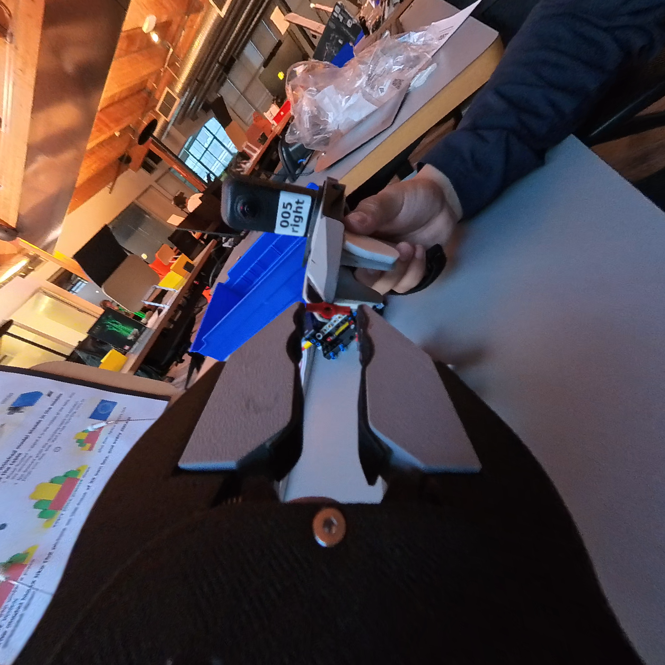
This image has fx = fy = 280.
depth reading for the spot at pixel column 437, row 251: 24.7 cm
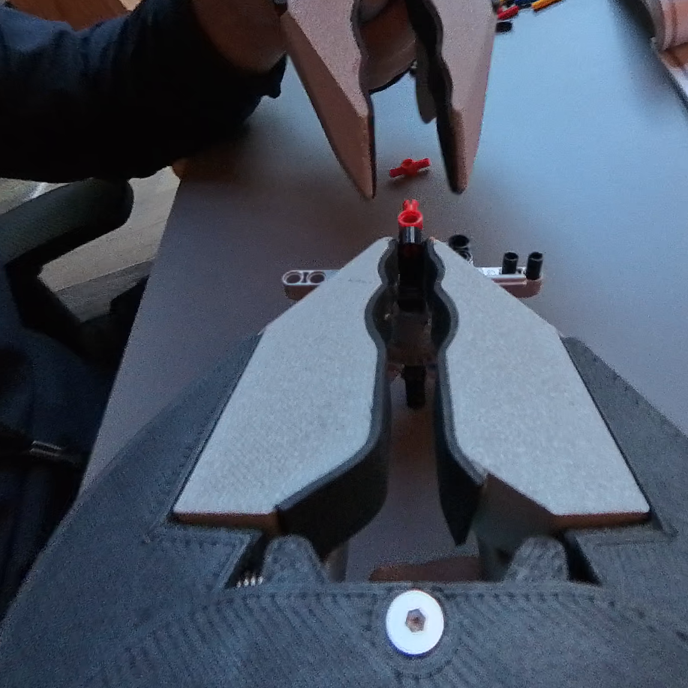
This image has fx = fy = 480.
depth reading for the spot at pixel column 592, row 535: 6.1 cm
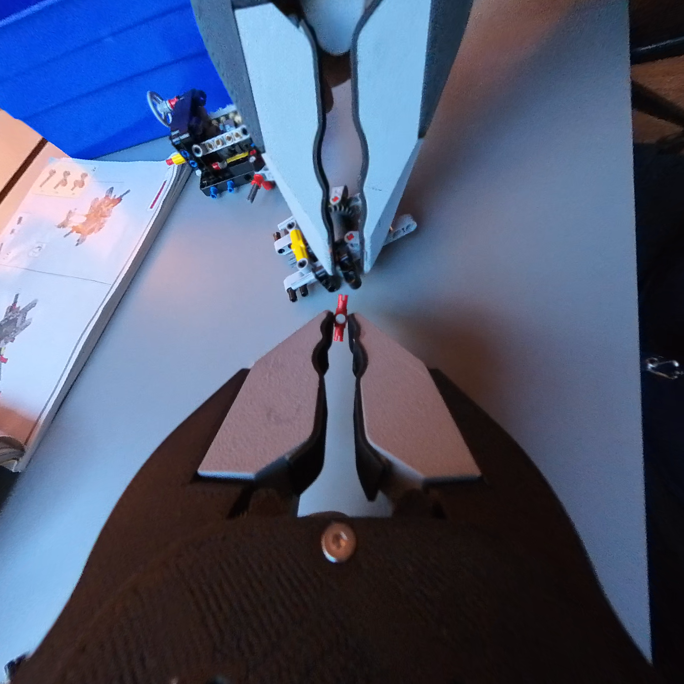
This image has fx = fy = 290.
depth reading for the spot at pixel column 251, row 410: 8.0 cm
